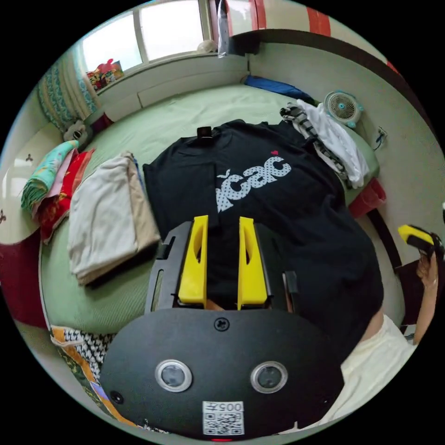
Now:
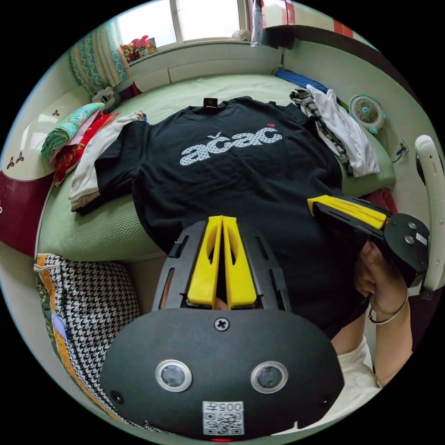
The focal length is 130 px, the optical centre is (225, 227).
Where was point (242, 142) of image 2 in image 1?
[256, 180]
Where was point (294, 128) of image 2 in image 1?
[297, 152]
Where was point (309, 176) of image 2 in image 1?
[322, 205]
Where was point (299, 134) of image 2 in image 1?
[304, 160]
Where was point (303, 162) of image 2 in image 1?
[315, 192]
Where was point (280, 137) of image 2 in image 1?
[289, 167]
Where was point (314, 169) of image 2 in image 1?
[325, 197]
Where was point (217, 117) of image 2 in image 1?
[217, 149]
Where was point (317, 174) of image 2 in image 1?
[328, 201]
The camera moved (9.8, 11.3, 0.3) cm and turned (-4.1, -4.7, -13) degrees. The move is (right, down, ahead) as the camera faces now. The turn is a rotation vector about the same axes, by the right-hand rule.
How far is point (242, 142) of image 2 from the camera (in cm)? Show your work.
In image 1: (256, 180)
Lens distortion: too large to triangulate
Estimated depth ≈ 32.0 cm
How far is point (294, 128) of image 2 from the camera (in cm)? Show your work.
In image 1: (297, 152)
Lens distortion: too large to triangulate
Estimated depth ≈ 31.6 cm
